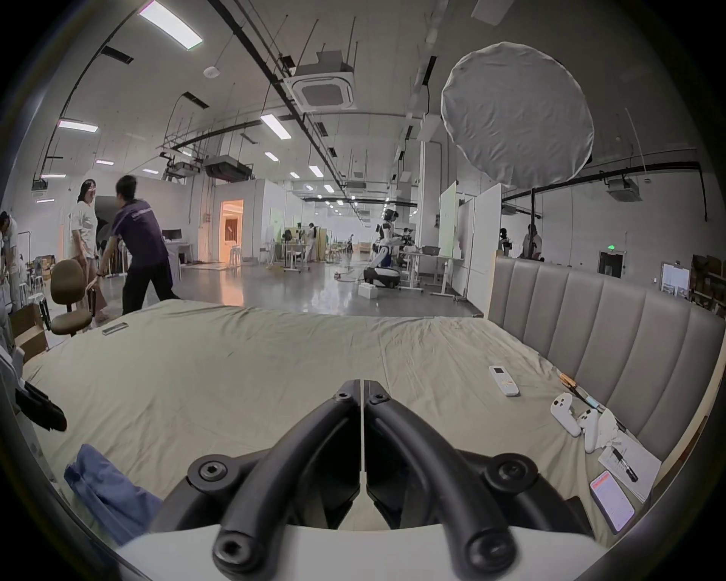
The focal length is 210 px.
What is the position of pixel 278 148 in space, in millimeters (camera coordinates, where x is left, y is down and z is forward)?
(2964, -4966, 6078)

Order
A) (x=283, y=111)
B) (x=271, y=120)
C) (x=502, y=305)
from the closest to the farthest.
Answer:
1. (x=502, y=305)
2. (x=271, y=120)
3. (x=283, y=111)

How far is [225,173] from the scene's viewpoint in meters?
5.305

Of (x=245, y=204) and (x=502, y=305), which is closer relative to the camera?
(x=502, y=305)

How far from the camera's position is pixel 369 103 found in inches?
174.89

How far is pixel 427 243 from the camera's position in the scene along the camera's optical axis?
557.2 cm

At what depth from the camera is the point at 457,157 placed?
540.9 cm

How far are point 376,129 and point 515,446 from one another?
7.542 meters

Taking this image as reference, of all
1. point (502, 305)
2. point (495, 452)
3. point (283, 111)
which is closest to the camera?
point (495, 452)

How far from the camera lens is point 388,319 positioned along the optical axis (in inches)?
40.04

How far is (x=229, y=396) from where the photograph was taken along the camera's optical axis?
0.397 m

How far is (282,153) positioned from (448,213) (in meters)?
6.105

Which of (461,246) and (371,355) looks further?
(461,246)

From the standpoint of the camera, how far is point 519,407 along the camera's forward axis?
0.390 m

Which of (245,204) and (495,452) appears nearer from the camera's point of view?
(495,452)

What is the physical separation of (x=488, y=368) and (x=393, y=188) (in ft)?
24.897

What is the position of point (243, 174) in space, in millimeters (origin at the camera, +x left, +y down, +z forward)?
(4035, -3938, 5836)

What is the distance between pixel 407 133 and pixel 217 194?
6754 millimetres

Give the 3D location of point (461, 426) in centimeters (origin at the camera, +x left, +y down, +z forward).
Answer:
(-20.8, 28.7, 36.7)

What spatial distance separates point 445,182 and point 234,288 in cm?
598.7

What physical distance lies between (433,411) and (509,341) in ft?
1.850

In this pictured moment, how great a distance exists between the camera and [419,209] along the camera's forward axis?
5.635 metres

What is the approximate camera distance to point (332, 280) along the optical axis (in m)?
4.617
